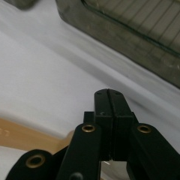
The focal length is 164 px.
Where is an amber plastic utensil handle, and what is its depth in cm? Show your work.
Position in the image: (2, 131)
Edge pixels: (11, 147), (16, 123)
Size in pixels = √((16 - 11)² + (147 - 123)²) = 25 px
Physical size ≈ 1.6 cm
Distance from the camera = focal length × physical size / size in pixels = 164 × 1.6 / 25 = 10.5 cm
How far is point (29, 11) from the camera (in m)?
0.164
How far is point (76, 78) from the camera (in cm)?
13.1
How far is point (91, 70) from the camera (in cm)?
13.3
